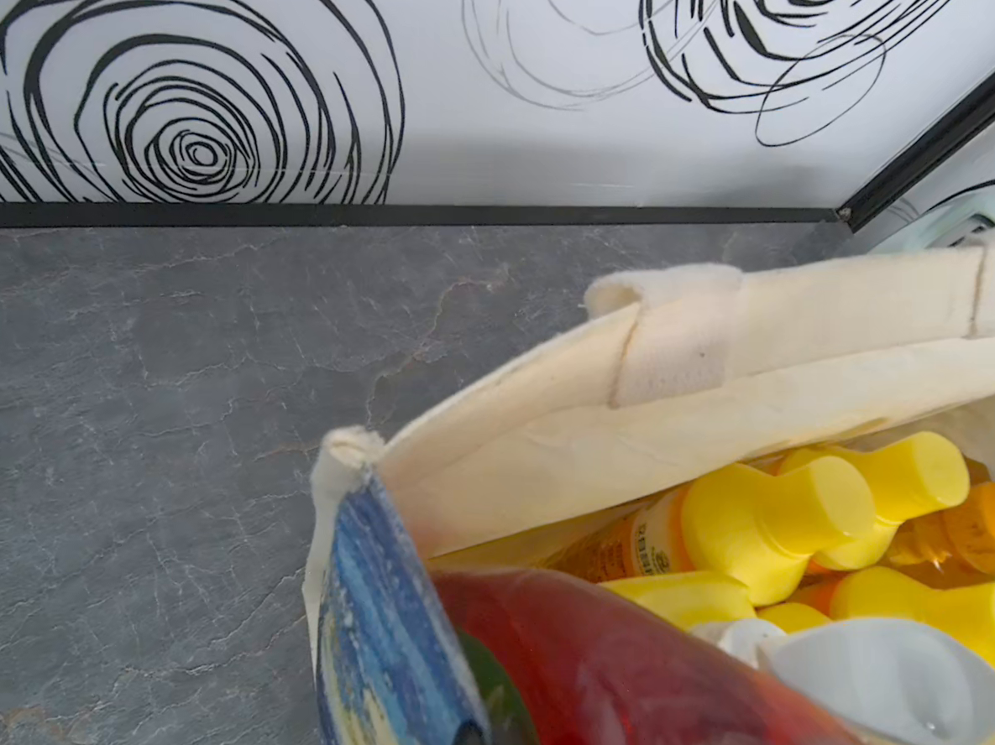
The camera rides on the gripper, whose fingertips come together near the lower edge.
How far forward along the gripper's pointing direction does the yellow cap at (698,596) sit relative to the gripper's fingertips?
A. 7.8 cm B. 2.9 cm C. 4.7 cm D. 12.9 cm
A
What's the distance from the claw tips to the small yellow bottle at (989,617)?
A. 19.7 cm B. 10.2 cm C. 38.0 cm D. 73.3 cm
A
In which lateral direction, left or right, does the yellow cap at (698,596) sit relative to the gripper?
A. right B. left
A
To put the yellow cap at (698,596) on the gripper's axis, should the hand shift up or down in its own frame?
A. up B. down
B
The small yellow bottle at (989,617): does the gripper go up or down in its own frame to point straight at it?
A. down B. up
A
